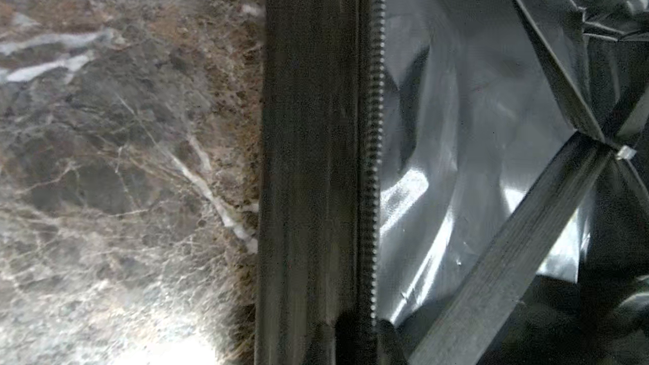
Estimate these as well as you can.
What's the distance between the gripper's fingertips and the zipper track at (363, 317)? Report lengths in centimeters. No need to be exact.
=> About 2 cm from the zipper track at (363, 317).
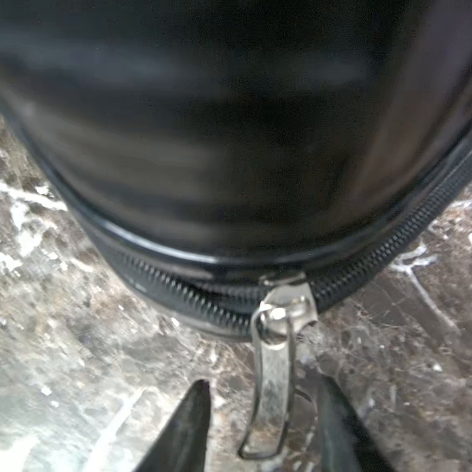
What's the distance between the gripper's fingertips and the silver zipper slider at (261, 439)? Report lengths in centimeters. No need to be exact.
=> About 6 cm from the silver zipper slider at (261, 439).
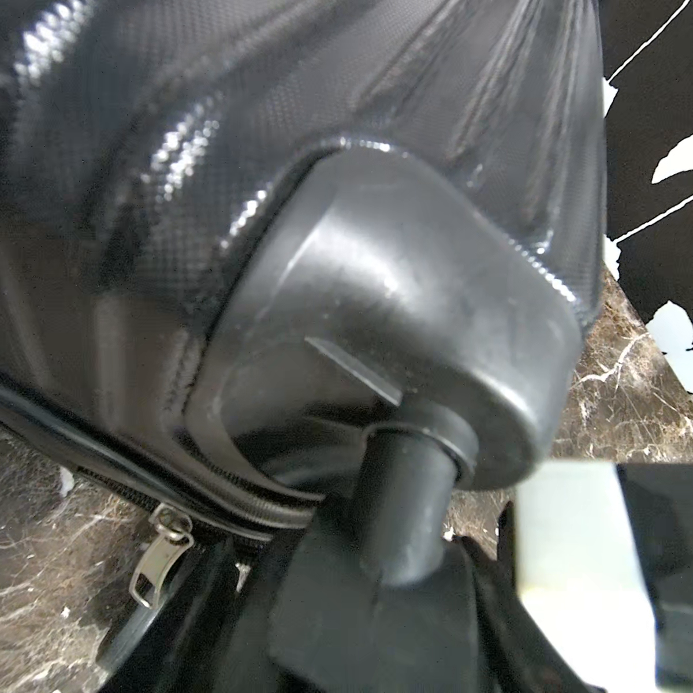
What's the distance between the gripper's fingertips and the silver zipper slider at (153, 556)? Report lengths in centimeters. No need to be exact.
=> About 15 cm from the silver zipper slider at (153, 556).
